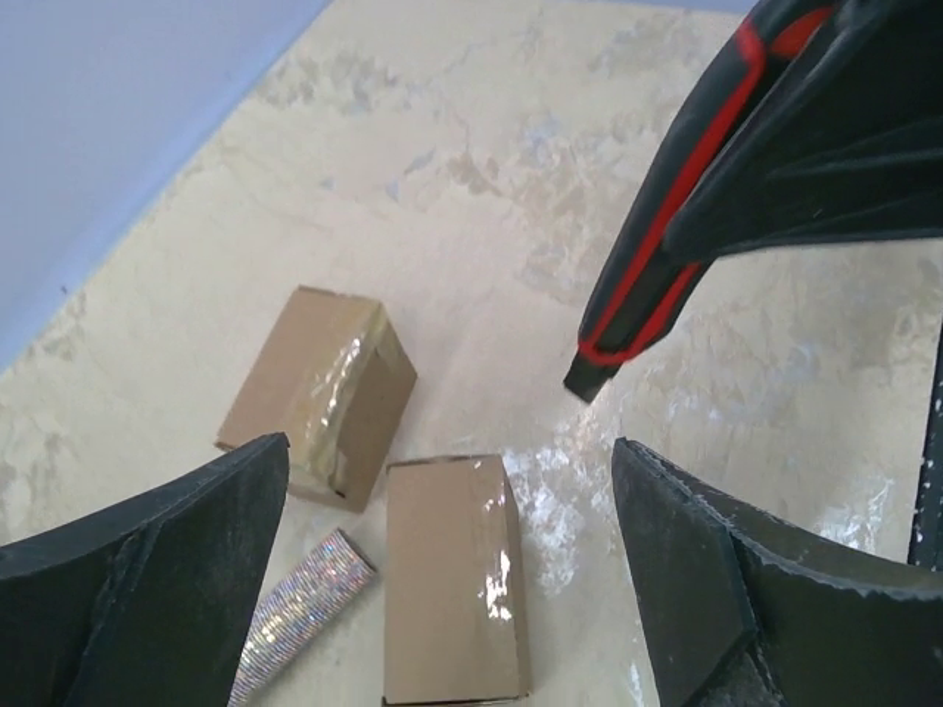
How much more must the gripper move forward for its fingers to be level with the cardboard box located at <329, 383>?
12.8 centimeters

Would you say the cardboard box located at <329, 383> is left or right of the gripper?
Left

